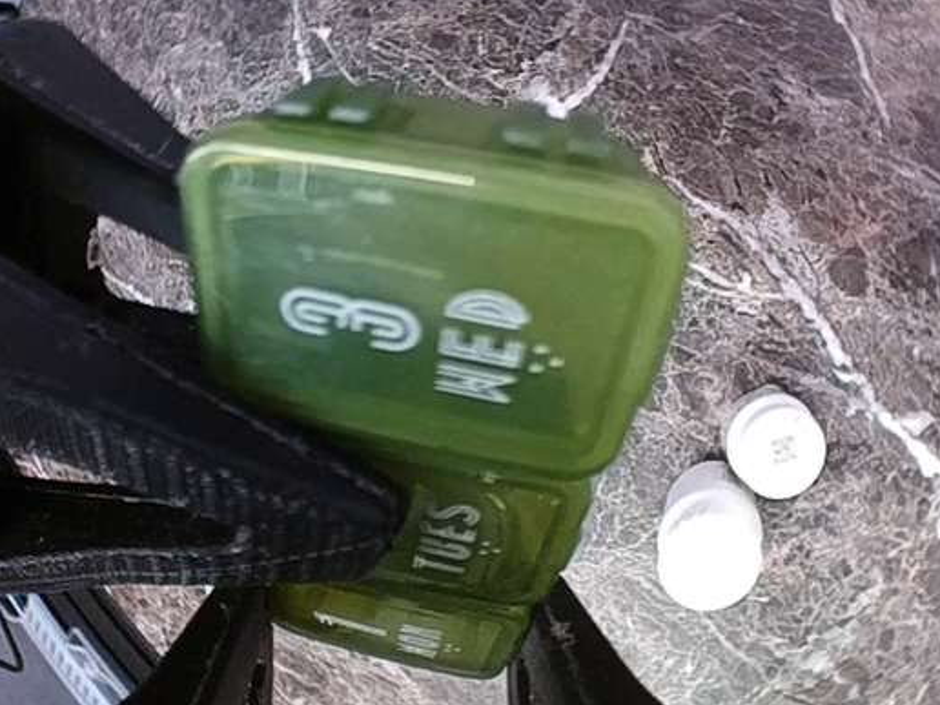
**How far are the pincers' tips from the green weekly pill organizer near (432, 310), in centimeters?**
6.7cm.

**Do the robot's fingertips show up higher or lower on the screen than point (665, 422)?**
Lower.

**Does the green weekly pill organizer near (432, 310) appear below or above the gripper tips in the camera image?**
Above.

